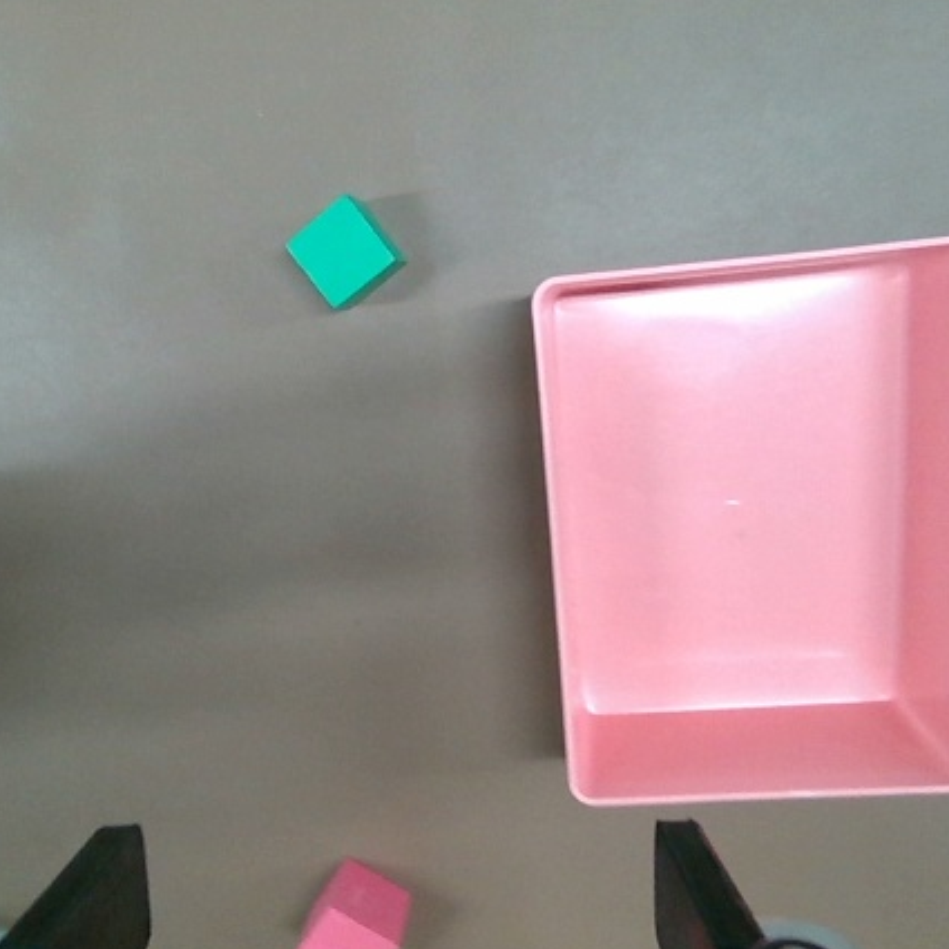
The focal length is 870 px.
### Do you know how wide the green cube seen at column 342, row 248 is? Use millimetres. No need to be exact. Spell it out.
Fifty-one millimetres

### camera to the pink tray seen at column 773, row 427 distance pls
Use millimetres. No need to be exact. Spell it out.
Five hundred sixty-two millimetres

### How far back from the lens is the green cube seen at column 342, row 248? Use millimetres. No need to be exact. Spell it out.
Five hundred fifteen millimetres

